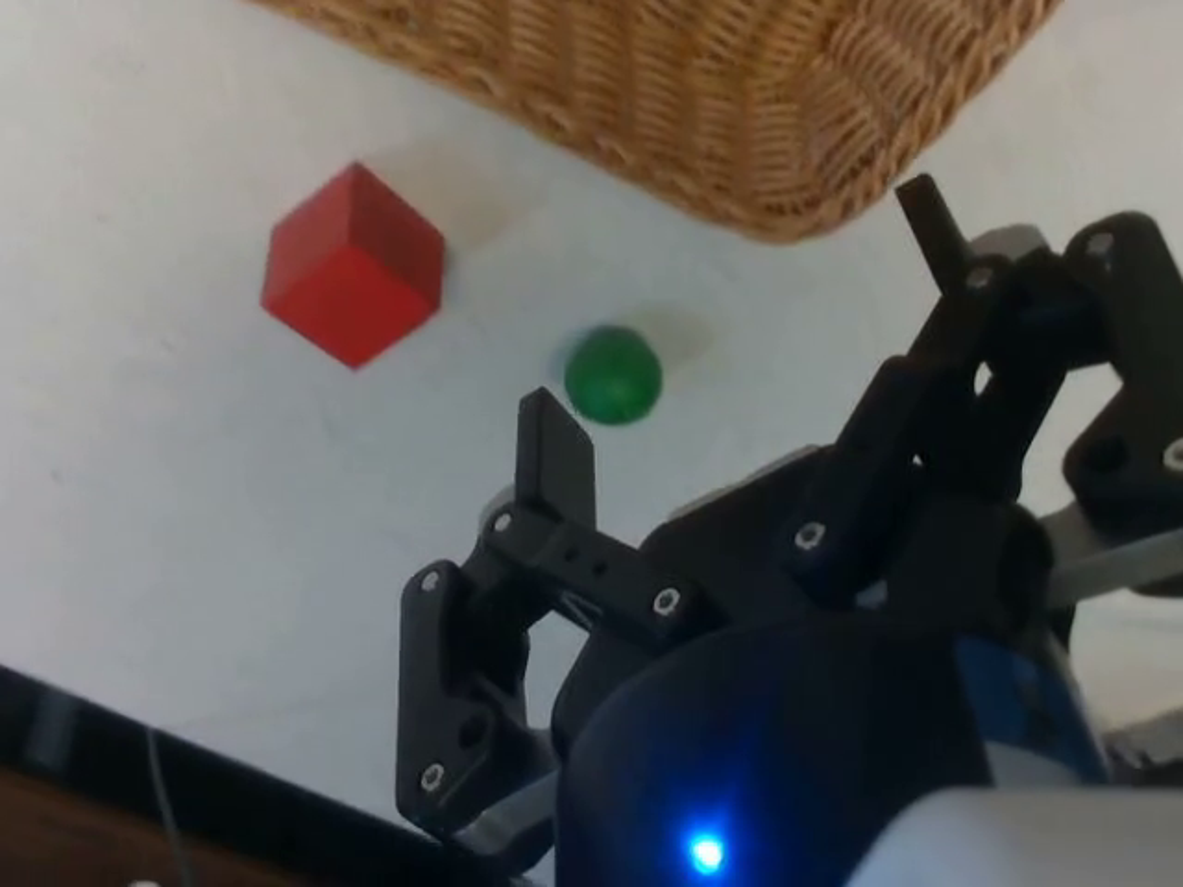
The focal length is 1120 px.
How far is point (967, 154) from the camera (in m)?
0.458
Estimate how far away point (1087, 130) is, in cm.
45.3
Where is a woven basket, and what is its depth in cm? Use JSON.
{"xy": [769, 115], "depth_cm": 40.7}
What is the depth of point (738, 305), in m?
0.509
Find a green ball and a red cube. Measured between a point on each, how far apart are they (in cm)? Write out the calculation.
Green ball: at (614, 368), depth ~ 49.1 cm
Red cube: at (355, 263), depth ~ 41.2 cm
Gap in the image plane ~ 10.1 cm
Depth gap = 49.1 - 41.2 = 7.9 cm
Straight-line distance = sqrt(gap in the image plane**2 + depth gap**2) = sqrt(10.1**2 + 7.9**2) = 12.8 cm
